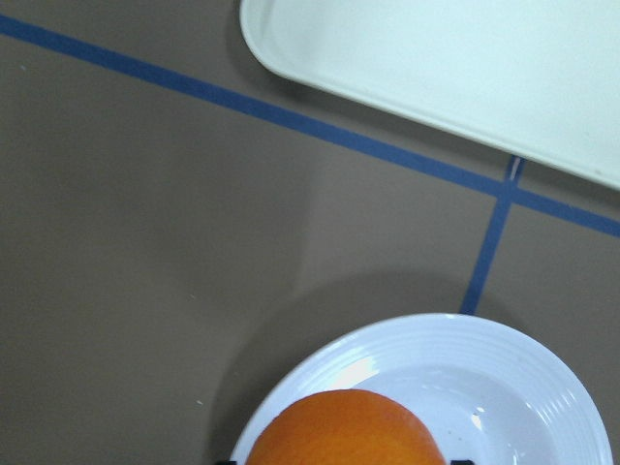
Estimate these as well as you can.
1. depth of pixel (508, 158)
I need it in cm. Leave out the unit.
27.5
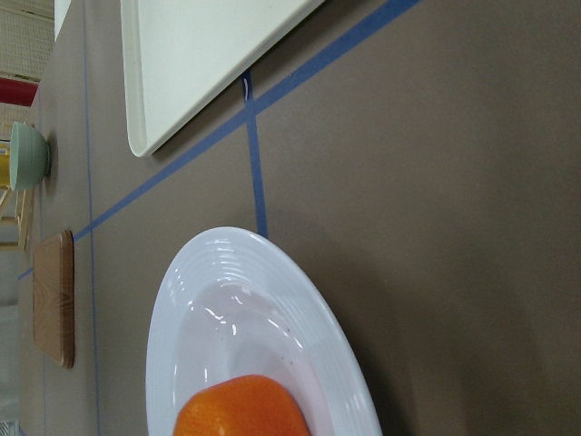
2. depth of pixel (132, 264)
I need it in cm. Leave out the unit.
44.5
